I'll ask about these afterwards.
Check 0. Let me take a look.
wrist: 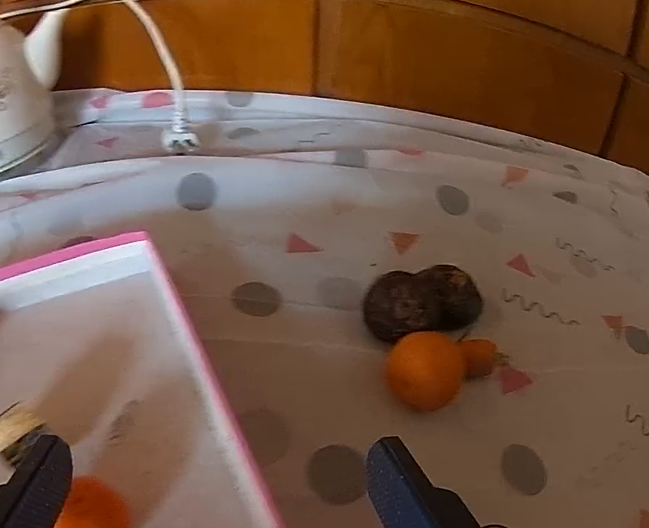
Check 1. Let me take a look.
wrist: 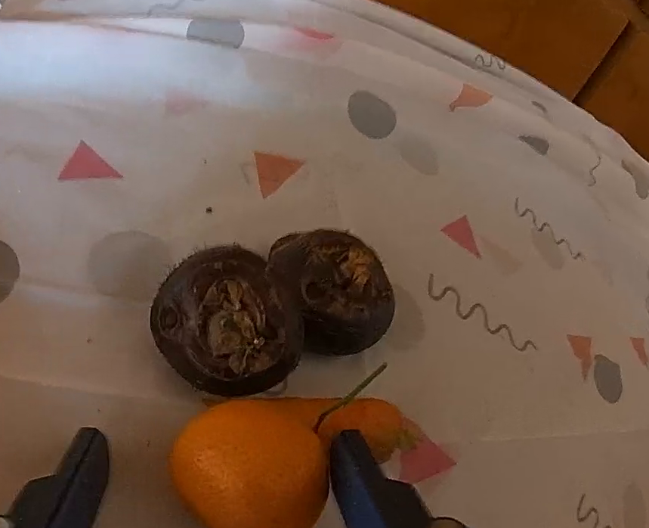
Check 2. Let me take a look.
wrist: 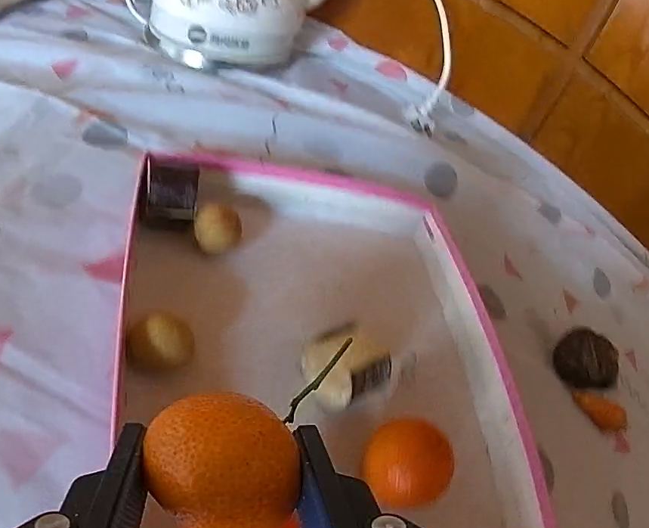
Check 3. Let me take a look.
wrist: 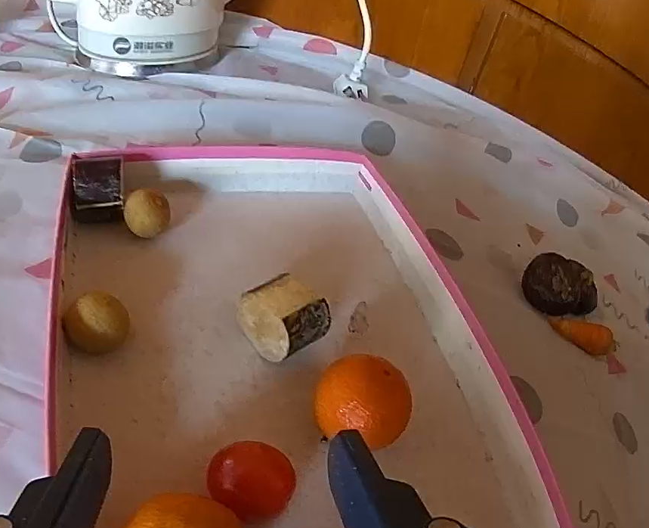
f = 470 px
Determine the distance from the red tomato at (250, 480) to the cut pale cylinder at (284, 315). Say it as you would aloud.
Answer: Seven centimetres.
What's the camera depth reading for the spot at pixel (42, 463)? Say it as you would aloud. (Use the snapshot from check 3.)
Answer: Fourteen centimetres.
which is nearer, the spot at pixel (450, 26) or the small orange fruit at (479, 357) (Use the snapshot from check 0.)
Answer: The small orange fruit at (479, 357).
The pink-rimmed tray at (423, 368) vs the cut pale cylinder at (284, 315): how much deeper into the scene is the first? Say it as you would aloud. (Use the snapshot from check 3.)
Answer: Four centimetres.
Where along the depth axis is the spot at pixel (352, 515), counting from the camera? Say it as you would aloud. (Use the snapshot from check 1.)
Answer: Nine centimetres.
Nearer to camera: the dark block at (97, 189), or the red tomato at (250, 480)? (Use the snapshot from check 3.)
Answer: The red tomato.
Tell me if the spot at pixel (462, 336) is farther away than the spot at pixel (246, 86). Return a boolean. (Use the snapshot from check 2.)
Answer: False
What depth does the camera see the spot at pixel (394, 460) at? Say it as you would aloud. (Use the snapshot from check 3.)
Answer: Eighteen centimetres.
